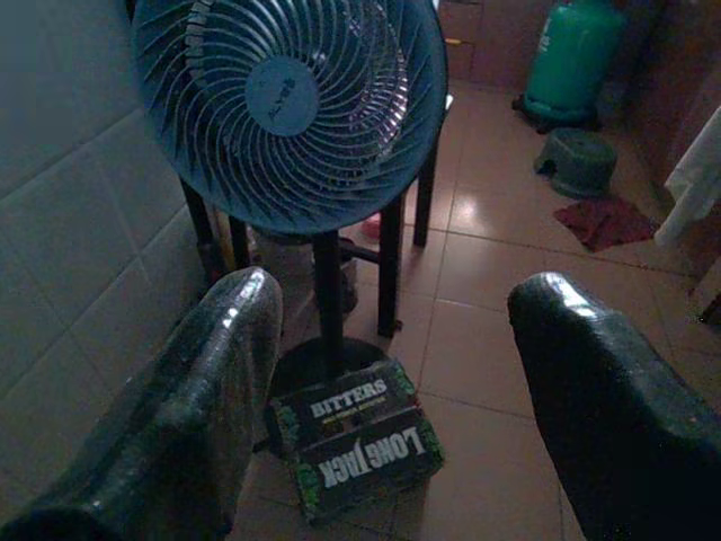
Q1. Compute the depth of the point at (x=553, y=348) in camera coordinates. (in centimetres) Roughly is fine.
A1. 8 cm.

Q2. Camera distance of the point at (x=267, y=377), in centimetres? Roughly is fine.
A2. 9 cm.

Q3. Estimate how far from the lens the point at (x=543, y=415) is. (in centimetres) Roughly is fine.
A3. 9 cm.

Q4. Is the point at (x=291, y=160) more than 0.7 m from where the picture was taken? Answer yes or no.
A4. No.

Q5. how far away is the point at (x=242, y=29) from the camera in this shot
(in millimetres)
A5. 342 mm.

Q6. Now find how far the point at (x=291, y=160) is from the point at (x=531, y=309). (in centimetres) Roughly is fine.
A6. 32 cm.

